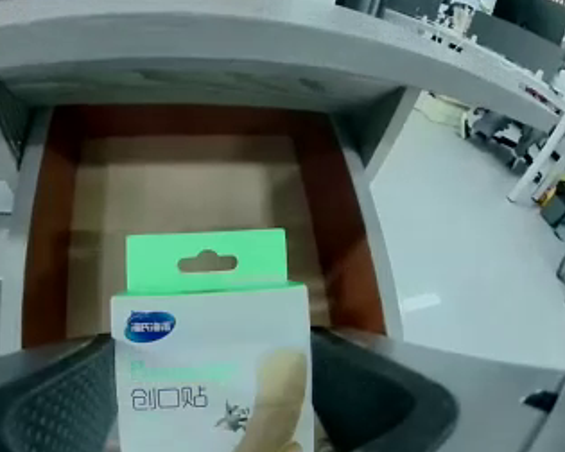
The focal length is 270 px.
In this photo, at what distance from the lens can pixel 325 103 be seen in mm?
155

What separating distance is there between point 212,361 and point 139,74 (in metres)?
0.121

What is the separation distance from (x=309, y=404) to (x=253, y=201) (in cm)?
13.6

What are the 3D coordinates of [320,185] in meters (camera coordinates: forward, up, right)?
(0.194, 0.028, 0.027)

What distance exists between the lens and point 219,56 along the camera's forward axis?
61 mm

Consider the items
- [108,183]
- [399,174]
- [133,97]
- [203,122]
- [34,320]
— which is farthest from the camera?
[399,174]

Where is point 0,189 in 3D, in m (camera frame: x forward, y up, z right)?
(0.102, 0.019, -0.161)

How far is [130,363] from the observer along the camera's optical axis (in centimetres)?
7.7

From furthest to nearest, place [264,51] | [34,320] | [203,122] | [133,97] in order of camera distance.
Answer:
[203,122], [133,97], [34,320], [264,51]

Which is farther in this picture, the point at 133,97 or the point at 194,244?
the point at 133,97

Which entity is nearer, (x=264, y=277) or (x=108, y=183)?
(x=264, y=277)

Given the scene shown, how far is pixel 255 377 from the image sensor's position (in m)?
0.090

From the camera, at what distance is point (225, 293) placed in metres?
0.089

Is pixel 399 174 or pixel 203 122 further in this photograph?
pixel 399 174

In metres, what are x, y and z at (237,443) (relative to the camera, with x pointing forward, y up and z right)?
(0.084, -0.079, -0.011)

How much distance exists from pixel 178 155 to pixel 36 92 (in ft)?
0.360

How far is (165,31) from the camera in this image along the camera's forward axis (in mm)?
52

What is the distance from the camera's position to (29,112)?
99mm

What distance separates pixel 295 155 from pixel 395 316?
14.0 centimetres

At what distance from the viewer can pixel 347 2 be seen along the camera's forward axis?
2650 mm

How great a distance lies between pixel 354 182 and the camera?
0.528 ft

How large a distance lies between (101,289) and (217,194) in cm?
10.3

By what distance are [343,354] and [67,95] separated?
0.547 feet
